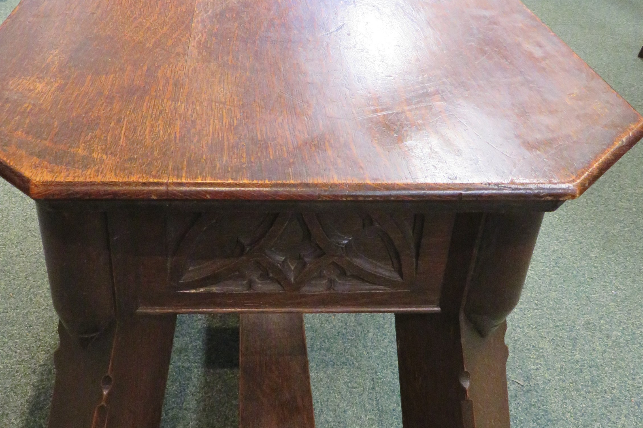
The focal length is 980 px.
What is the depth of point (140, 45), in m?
1.125
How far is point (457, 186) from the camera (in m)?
0.909
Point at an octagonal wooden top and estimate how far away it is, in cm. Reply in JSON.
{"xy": [280, 82], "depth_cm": 105.6}
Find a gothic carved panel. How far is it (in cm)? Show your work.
Position in the image: (297, 252)
Endpoints: (170, 256), (419, 247)
Size in the image = √((419 - 170)² + (256 - 247)²) = 249 px
True size ≈ 25.8 cm
Depth = focal length · true size / size in the image = 980 · 25.8 / 249 = 101.5 cm
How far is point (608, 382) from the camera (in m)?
1.501
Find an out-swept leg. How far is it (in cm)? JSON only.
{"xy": [91, 408], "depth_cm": 110.3}
